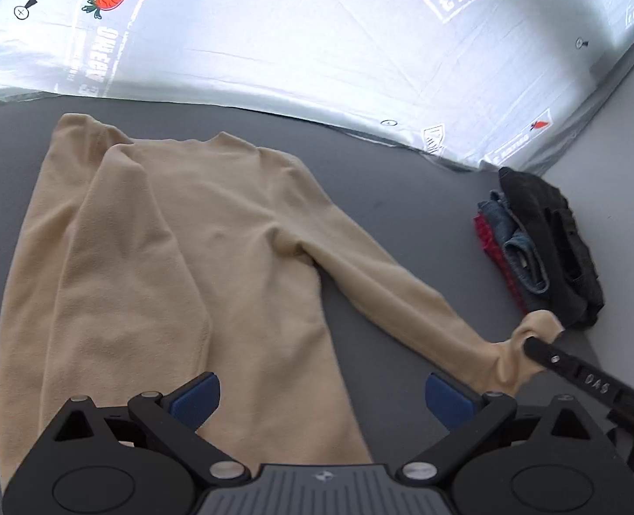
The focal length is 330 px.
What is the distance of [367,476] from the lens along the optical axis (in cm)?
5.5

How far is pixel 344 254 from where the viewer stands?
33.3 cm

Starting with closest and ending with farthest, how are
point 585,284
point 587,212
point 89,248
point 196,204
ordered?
point 89,248, point 196,204, point 585,284, point 587,212

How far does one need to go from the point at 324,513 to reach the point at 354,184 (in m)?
0.427

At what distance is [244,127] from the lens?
42.6cm

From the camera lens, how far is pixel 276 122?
0.474 m

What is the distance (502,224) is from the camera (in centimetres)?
51.4

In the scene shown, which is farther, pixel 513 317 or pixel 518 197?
pixel 518 197

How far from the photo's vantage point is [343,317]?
0.289 meters

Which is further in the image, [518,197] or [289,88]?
[518,197]

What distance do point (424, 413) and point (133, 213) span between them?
0.991 feet

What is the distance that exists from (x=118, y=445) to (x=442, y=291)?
14.95 inches

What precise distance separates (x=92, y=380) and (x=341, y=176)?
15.04 inches

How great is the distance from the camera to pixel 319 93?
453 mm

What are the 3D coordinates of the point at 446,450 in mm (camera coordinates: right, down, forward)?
(31, 45, 63)

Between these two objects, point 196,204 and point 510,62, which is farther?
point 510,62

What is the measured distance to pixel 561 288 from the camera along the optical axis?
0.409 m

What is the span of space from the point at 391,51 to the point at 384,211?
24.0cm

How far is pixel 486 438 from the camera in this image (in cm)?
6.7

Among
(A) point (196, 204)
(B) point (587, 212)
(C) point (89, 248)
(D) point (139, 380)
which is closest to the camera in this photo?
(D) point (139, 380)

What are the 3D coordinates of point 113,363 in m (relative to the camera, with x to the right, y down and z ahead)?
(-0.134, 0.065, 0.177)

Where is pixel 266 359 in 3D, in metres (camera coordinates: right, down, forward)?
(-0.037, 0.074, 0.229)

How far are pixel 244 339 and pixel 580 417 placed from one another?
21.5 cm
